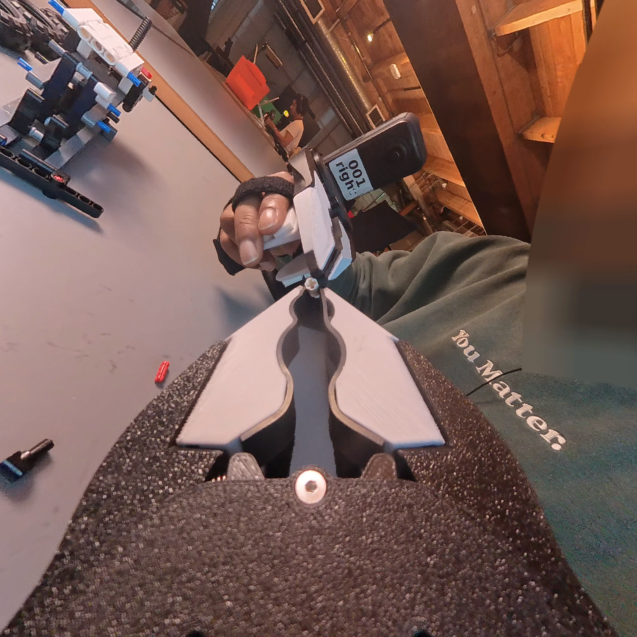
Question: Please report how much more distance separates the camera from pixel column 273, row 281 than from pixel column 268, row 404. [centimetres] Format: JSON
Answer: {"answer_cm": 30.5}

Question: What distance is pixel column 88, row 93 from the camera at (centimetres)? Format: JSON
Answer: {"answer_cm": 20.7}

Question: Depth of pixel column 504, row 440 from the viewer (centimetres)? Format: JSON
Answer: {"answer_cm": 22.2}

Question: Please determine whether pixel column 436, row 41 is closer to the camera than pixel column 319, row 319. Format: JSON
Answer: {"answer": false}

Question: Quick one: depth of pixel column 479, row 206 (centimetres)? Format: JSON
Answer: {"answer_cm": 442.2}

